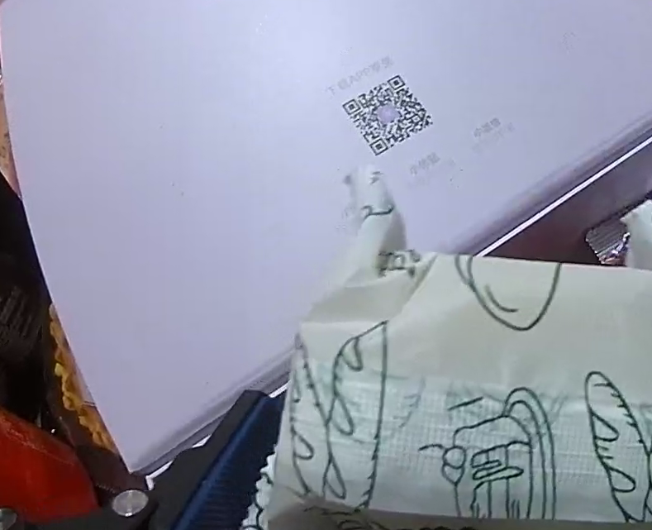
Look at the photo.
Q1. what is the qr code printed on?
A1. the big whitish panel

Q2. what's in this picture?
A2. a pale, cream-coloured soft package with dark line drawings sits in front of a big whitish panel with a qr code printed on it, with some red, blue and black things around the edges.

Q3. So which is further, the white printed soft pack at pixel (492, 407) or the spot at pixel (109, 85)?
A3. The spot at pixel (109, 85)

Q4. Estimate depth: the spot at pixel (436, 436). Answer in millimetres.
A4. 68 millimetres

